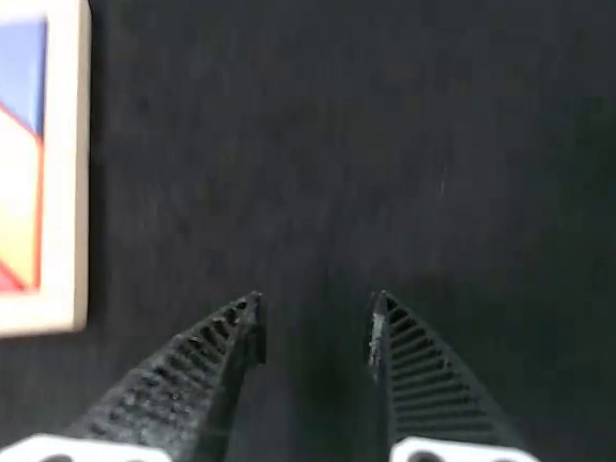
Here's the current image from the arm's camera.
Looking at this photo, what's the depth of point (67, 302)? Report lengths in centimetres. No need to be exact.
Maybe 15 cm.
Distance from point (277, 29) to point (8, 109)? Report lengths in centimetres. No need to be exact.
Somewhere around 10 cm.
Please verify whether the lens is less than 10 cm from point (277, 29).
No
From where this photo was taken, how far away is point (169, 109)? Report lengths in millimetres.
173 mm, roughly.
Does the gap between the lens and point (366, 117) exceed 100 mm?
Yes
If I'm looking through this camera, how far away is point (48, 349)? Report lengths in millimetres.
Roughly 161 mm.
